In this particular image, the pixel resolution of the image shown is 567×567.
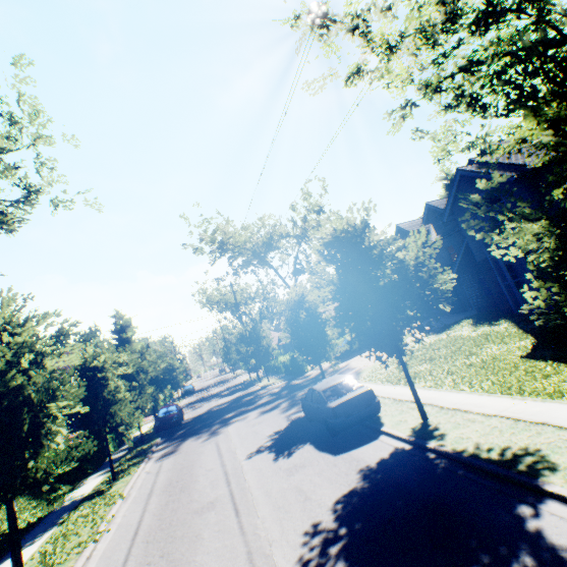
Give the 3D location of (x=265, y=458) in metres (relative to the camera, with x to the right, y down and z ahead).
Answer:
(-0.67, 6.15, 11.76)

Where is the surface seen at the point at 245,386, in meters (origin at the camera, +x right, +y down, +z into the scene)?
(-4.57, 12.21, 39.34)

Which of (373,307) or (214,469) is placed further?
(214,469)

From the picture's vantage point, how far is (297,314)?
54.9 ft

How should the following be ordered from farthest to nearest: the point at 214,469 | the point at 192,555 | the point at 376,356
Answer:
the point at 214,469
the point at 376,356
the point at 192,555

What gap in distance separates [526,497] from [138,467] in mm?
15843

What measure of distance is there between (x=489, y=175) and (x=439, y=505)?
55.5ft

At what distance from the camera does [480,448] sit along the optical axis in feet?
24.7

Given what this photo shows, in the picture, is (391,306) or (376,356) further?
(376,356)

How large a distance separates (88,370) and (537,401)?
57.4 ft

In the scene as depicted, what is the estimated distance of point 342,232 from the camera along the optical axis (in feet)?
35.6

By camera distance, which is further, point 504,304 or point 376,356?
point 504,304

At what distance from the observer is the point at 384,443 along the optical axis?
9.80 meters

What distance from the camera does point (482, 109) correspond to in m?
10.8

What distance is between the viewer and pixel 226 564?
255 inches

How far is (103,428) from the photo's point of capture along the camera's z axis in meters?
14.5

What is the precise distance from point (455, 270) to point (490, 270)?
6573mm

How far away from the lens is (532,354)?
1297 cm

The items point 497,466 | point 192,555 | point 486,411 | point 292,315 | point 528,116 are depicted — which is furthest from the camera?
point 292,315

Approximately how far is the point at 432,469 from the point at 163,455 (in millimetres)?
14698

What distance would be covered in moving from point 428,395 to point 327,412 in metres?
4.04

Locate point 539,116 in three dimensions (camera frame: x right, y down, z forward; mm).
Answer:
(3684, -2420, 4736)

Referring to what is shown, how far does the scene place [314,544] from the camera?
6.26 meters
